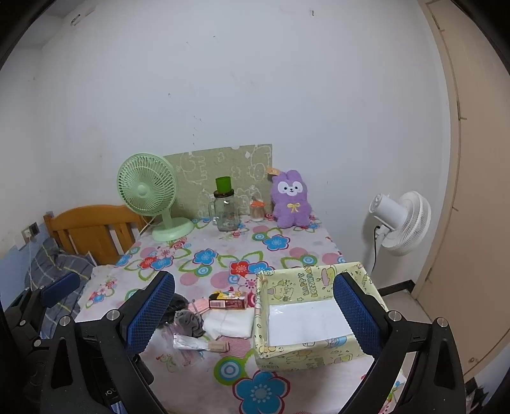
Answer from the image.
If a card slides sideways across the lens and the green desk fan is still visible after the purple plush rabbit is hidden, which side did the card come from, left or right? Right.
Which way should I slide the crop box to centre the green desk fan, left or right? Left.
